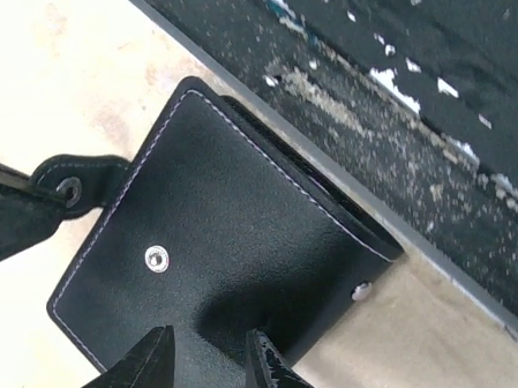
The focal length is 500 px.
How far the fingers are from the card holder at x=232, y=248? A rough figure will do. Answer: 3 centimetres
